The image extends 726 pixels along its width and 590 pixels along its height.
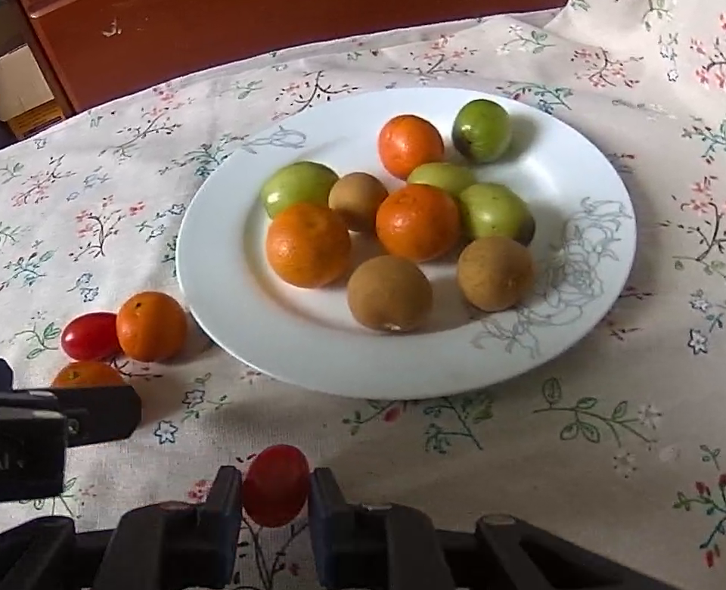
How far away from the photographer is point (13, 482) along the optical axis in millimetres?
100

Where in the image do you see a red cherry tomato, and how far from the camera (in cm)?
(88, 336), 21.8 cm

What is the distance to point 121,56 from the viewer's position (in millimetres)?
372

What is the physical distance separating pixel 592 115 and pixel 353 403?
222 mm

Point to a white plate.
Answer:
[219, 264]

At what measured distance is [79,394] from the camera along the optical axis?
0.509ft

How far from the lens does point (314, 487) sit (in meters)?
0.121

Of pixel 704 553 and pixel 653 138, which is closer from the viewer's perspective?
pixel 704 553

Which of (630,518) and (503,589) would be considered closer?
(503,589)

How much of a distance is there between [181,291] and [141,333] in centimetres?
2.8

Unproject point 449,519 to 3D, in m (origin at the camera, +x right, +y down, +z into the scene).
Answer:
(0.028, 0.067, 0.161)

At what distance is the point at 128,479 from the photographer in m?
0.184

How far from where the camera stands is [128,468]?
187mm

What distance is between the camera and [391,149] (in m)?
0.255

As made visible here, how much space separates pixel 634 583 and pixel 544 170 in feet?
0.737

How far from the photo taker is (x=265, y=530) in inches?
6.51

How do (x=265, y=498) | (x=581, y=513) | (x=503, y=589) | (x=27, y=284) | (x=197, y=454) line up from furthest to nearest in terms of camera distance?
1. (x=27, y=284)
2. (x=197, y=454)
3. (x=581, y=513)
4. (x=265, y=498)
5. (x=503, y=589)

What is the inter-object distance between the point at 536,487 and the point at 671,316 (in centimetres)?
9.1

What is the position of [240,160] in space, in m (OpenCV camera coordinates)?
(-0.064, -0.073, 0.291)
